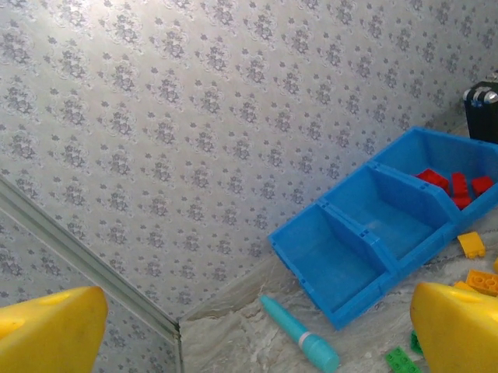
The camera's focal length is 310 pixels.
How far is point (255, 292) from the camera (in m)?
0.759
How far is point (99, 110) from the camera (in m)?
0.593
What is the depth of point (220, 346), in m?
0.690
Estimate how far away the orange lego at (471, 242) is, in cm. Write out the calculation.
Actual size ≈ 4.1 cm
Opposite edges: (467, 233), (477, 255)
Apparent size = sqrt((477 - 467)^2 + (255 - 233)^2) = 24 px
Depth = focal length * actual size / apparent size = 310 * 4.1 / 24 = 53.0 cm
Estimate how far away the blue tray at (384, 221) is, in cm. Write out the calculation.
Actual size ≈ 25.5 cm
Opposite edges: (362, 166), (431, 258)
Apparent size = sqrt((431 - 362)^2 + (258 - 166)^2) = 115 px
Depth = focal length * actual size / apparent size = 310 * 25.5 / 115 = 68.7 cm
